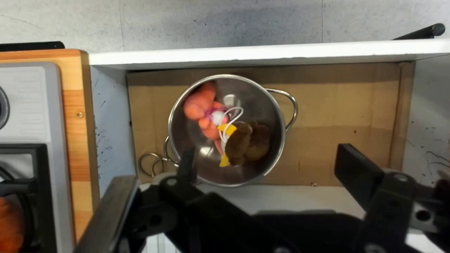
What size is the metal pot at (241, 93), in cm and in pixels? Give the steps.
Actual size ≈ 12.1 cm
Opposite edges: (171, 111), (282, 149)
Size in the image = √((282 - 171)² + (149 - 111)²) = 117 px
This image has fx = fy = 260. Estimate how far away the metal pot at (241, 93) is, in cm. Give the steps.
Distance from the camera = focal length × actual size / size in the image = 260 × 12.1 / 117 = 26.9 cm
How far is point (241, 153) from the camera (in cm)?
27.1
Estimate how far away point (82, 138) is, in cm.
25.1
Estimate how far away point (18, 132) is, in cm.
24.1
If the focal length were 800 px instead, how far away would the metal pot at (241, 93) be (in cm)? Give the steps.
Distance from the camera = focal length × actual size / size in the image = 800 × 12.1 / 117 = 82.7 cm
